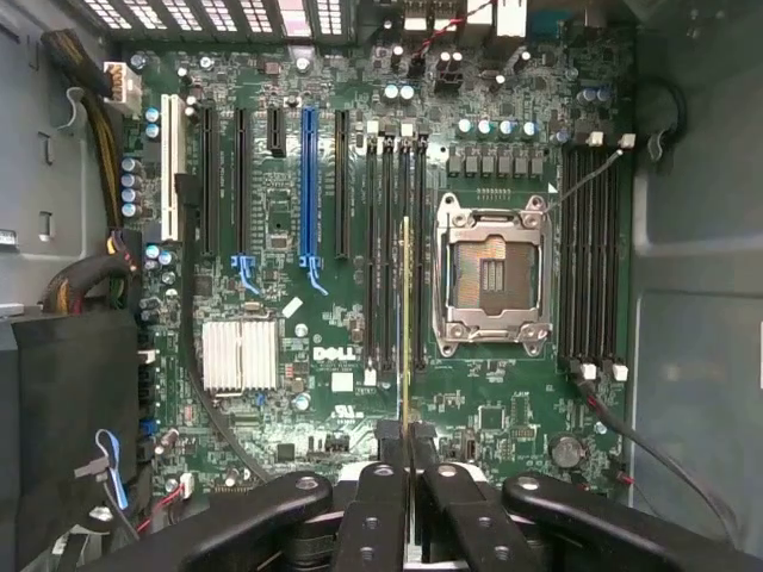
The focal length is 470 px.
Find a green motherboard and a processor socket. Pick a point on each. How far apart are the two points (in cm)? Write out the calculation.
Green motherboard: pixel (407, 142), depth: about 28.6 cm
Processor socket: pixel (491, 268), depth: about 29.8 cm
Offset in the image plane: about 9.4 cm
Depth offset = 29.8 - 28.6 = 1.2 cm
Total distance = sqrt(offset in the image plane^2 + depth offset^2) = sqrt(9.4^2 + 1.2^2) = 9.5 cm
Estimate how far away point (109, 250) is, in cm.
25.8
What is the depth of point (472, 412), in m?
0.304
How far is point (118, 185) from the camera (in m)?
0.283
